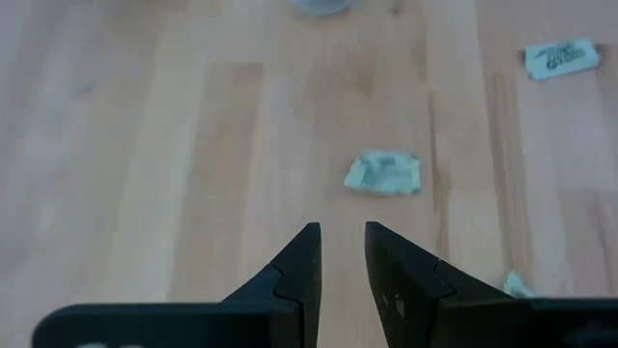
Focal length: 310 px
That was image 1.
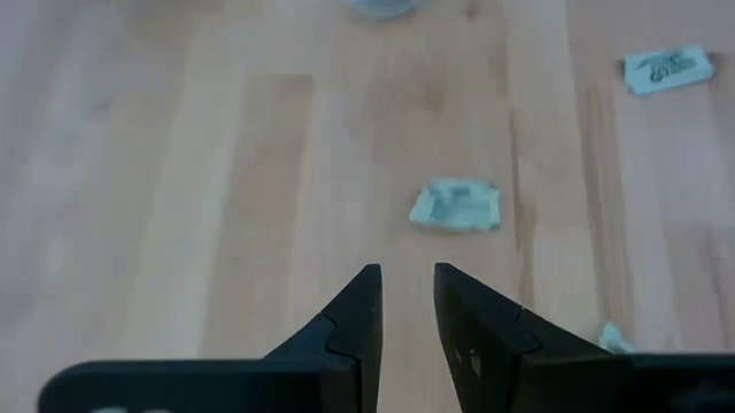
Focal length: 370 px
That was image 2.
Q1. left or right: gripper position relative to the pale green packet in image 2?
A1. Left

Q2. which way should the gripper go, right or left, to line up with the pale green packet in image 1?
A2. Right

